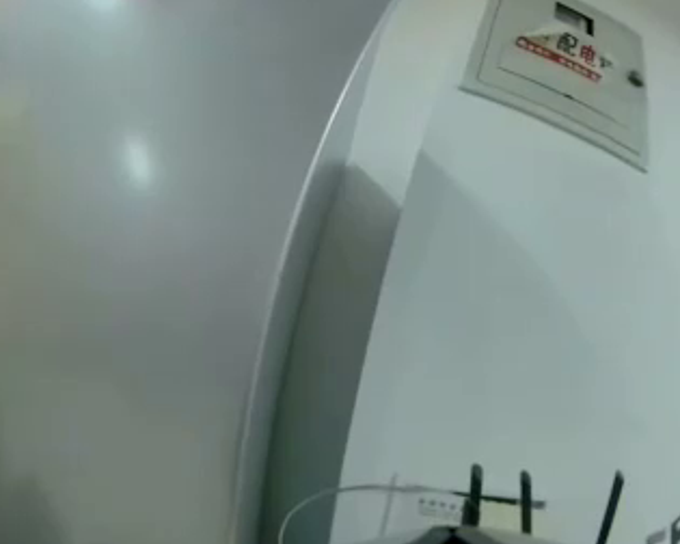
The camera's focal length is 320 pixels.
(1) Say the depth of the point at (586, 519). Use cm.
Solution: The point at (586, 519) sits about 38.9 centimeters away.
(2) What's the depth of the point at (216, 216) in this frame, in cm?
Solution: Depth: 24.8 centimeters.
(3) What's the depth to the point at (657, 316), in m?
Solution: It's 0.474 meters away.
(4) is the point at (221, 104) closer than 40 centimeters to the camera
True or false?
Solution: true
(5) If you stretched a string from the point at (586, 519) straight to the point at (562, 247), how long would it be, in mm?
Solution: Estimated: 562 millimeters.
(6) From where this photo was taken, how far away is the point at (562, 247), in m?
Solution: About 0.531 meters.
